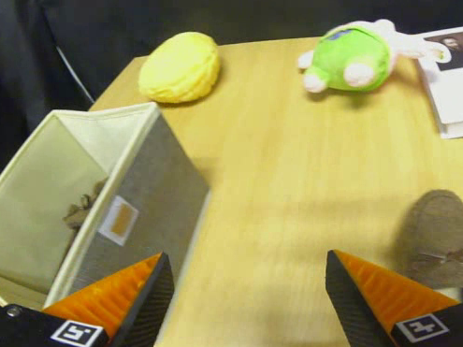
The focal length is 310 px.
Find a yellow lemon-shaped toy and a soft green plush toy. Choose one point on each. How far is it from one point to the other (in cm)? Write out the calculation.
Yellow lemon-shaped toy: pixel (178, 74), depth ~ 52.0 cm
Soft green plush toy: pixel (348, 62), depth ~ 41.1 cm
Difference across the image ~ 26.5 cm
Depth difference = 52.0 - 41.1 = 10.9 cm
Total distance = sqrt(difference across the image**2 + depth difference**2) = sqrt(26.5**2 + 10.9**2) = 28.7 cm
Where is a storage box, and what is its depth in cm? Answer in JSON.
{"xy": [36, 261], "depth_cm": 30.5}
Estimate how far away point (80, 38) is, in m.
0.910
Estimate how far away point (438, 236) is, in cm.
22.3
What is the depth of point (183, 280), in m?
0.318
